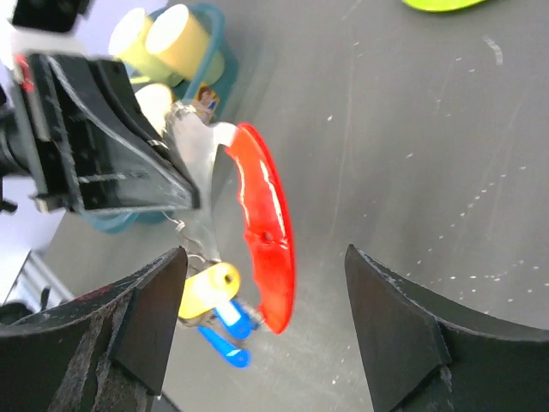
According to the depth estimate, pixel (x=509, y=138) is 12 inches from the camera.
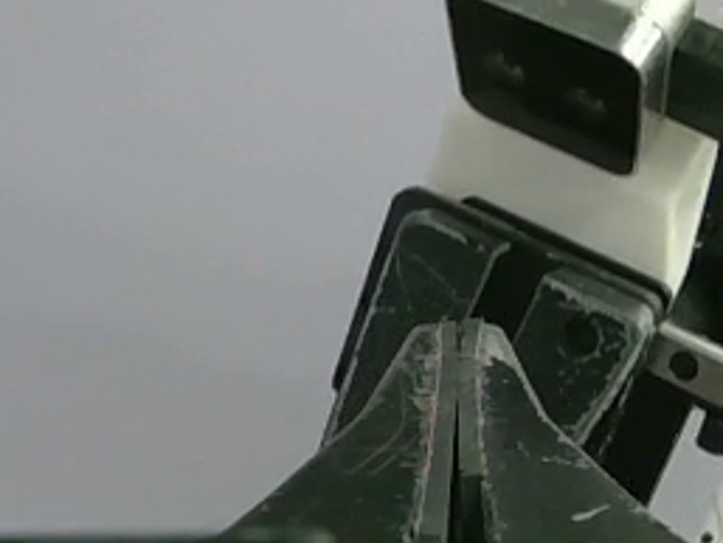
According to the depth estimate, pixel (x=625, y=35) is 7 inches from the camera.
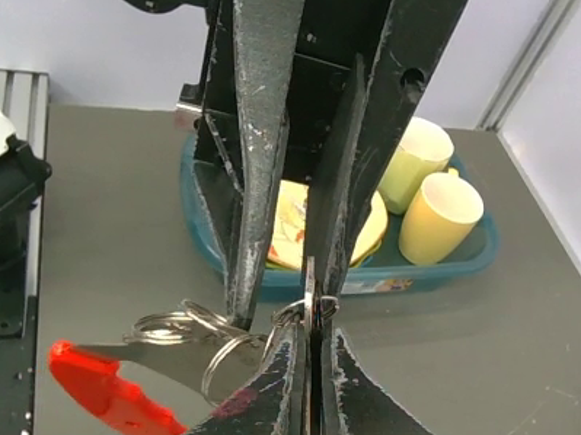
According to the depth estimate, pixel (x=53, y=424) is 20 inches from the camera.
